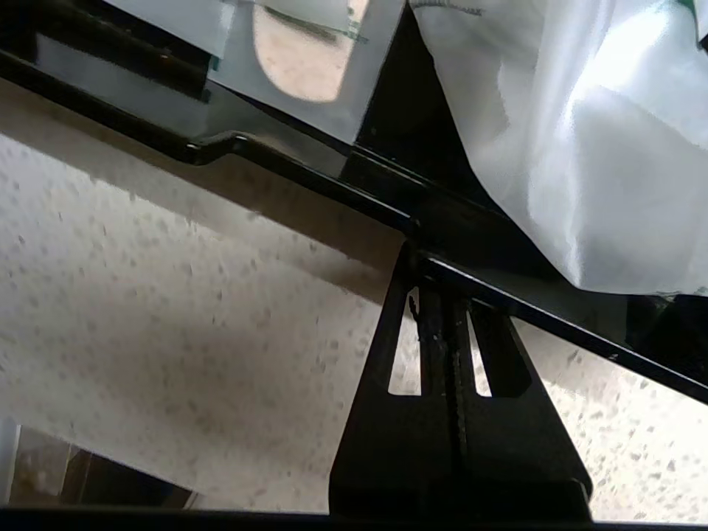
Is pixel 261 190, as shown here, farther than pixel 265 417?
No

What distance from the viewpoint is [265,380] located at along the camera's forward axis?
18.2 centimetres

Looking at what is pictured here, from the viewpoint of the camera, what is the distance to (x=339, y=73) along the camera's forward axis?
0.134m

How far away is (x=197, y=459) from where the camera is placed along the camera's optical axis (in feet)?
0.677

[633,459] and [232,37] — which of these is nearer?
[232,37]

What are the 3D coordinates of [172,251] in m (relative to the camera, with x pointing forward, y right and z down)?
(0.165, -0.060, -0.005)

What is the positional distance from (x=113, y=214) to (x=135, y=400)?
78 millimetres

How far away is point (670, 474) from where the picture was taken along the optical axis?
0.177 metres

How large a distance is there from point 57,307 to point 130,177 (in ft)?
0.204

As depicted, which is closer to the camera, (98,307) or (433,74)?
(433,74)

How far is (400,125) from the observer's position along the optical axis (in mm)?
137

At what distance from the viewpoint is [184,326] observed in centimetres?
17.7

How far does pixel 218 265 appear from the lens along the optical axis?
165 mm

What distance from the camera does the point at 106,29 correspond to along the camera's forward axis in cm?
13.3

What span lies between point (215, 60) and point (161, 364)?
0.366 ft

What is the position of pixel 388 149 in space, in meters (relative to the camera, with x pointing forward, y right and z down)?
(0.140, 0.010, -0.034)

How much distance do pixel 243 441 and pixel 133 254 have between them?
8.6 cm

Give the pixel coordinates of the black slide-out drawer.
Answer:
(590, 342)
